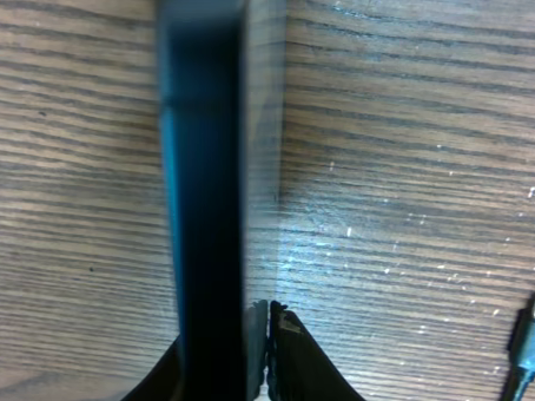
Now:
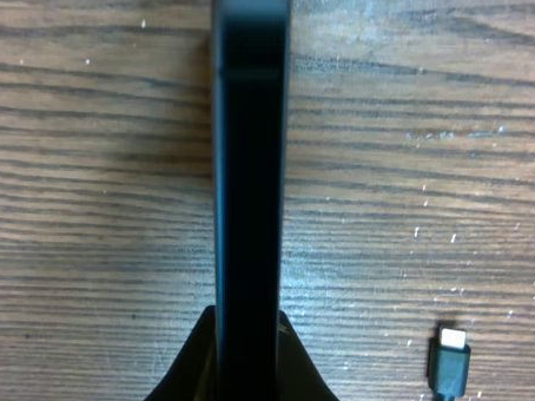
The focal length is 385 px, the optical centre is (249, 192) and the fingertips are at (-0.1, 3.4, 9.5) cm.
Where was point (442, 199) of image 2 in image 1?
out of view
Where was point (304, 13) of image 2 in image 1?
out of view
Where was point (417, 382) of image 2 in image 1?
[495, 354]
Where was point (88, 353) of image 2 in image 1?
[152, 292]
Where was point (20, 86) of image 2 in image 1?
out of view
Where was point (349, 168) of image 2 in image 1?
[470, 112]
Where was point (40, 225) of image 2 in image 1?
[117, 152]
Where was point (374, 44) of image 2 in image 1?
out of view
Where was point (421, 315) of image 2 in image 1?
[515, 284]
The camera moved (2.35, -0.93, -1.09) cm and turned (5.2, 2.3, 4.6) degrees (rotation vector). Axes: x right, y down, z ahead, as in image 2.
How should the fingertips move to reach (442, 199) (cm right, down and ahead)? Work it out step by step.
Same point in image 1: out of view, so can't triangulate
Depth by eye ≈ 12.1 cm
Right of the camera = (x - centre x) · depth / focal length = (442 - 249) · 12.1 / 385 = 6.1 cm
Down from the camera = (y - centre y) · depth / focal length = (199 - 192) · 12.1 / 385 = 0.2 cm
Offset = (right, down, depth) - fingertips = (6.1, 0.2, 12.1) - (-0.1, 3.4, 9.5) = (6.2, -3.2, 2.6) cm
Between the fingers? no
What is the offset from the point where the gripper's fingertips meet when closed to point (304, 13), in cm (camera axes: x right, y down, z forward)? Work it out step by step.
Same point in image 1: out of view, so can't triangulate
Depth by eye ≈ 10.4 cm
Right of the camera = (x - centre x) · depth / focal length = (304 - 249) · 10.4 / 385 = 1.5 cm
Down from the camera = (y - centre y) · depth / focal length = (13 - 192) · 10.4 / 385 = -4.8 cm
Offset = (right, down, depth) - fingertips = (1.5, -4.8, 10.4) - (-0.1, 3.4, 9.5) = (1.6, -8.2, 0.9) cm
Between the fingers? no
